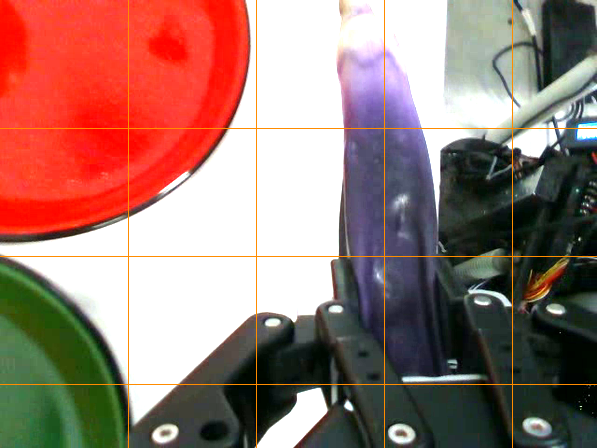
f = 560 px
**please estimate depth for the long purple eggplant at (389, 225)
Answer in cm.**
17.1

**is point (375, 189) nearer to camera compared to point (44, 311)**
Yes

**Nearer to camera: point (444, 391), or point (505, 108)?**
point (444, 391)

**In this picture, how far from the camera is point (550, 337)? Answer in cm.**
14.7

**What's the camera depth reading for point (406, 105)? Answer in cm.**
18.7

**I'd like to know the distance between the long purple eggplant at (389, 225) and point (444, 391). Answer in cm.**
6.6

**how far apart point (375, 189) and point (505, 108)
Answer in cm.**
97.0

